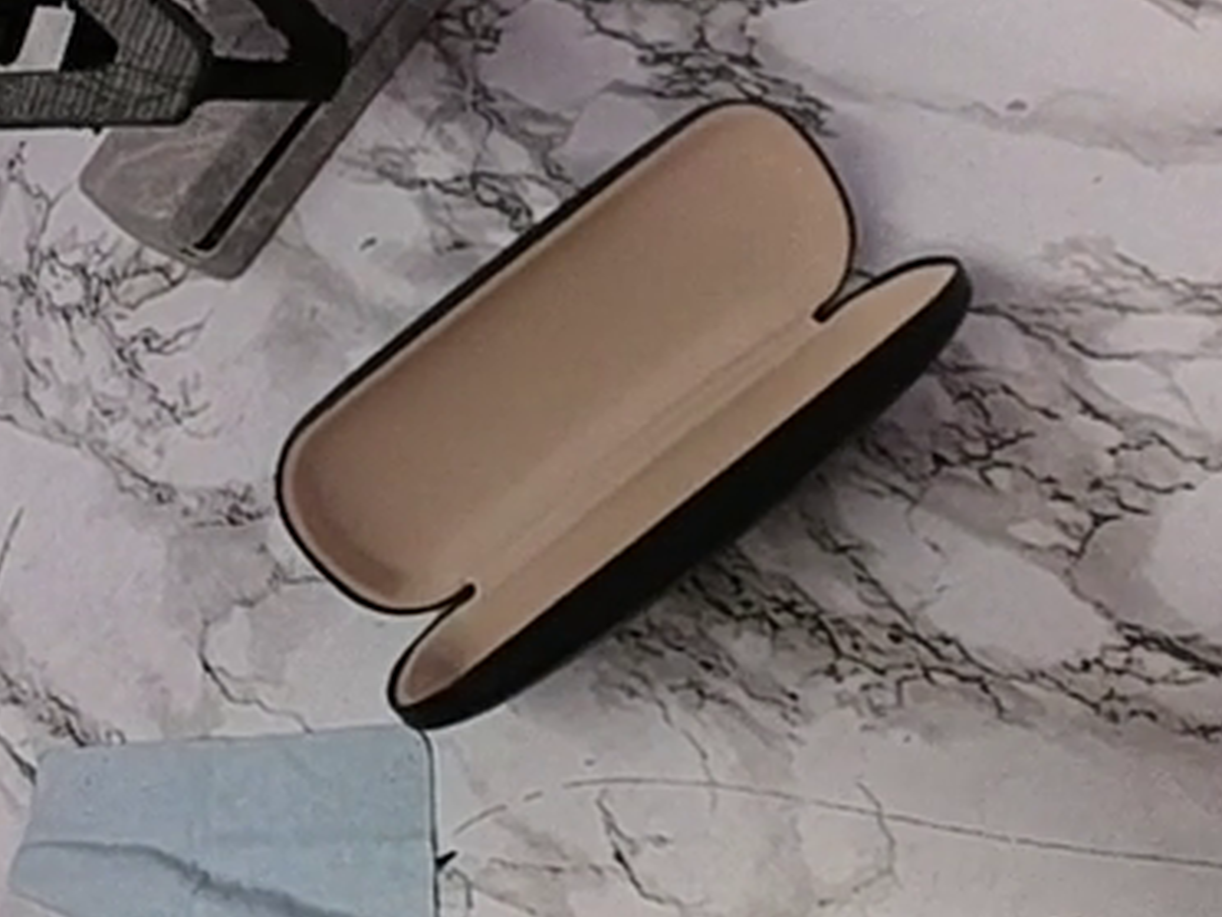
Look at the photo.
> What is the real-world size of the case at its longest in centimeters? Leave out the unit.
15.8
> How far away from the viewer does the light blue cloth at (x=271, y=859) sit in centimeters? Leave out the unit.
27.4
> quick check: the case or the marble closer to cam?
marble
